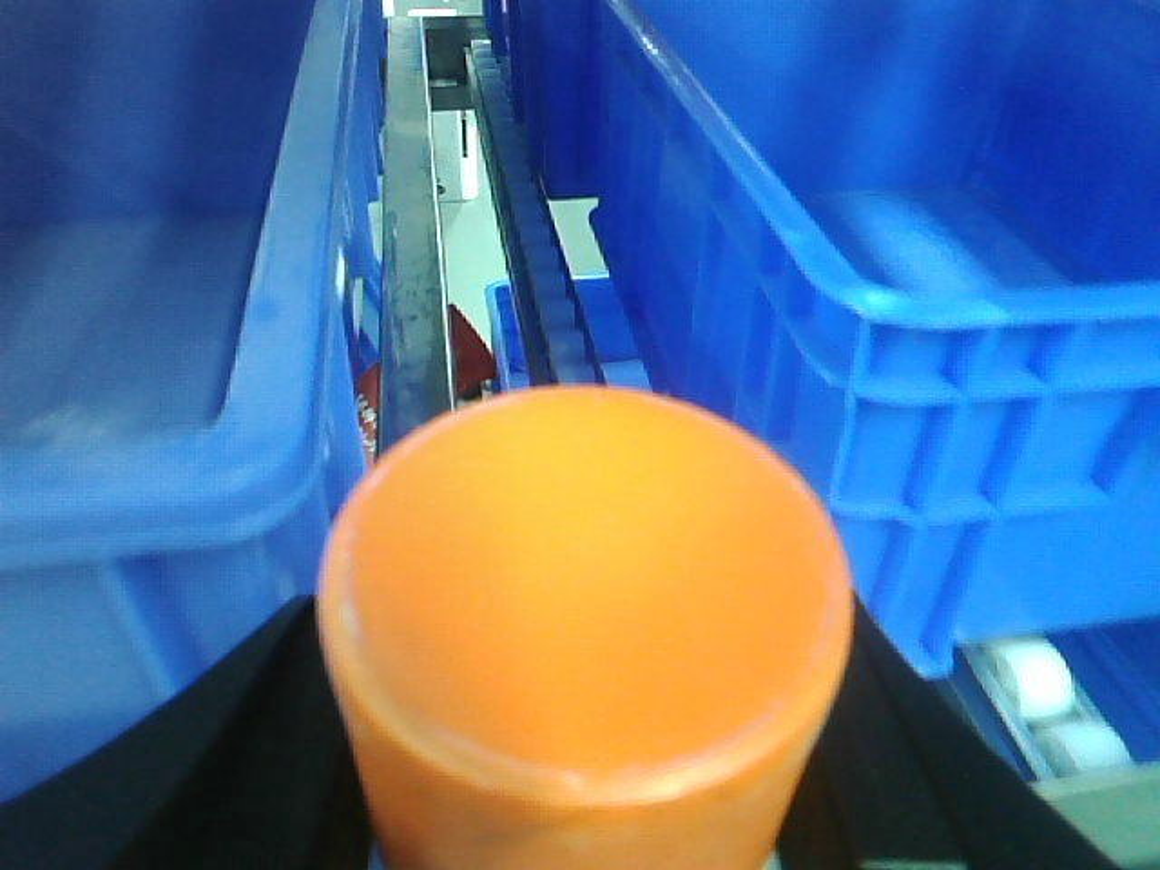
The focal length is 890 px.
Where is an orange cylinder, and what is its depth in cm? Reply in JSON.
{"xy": [586, 582], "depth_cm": 7.9}
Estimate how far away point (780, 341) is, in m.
0.284
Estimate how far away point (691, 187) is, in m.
0.365
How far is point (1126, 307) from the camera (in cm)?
23.2
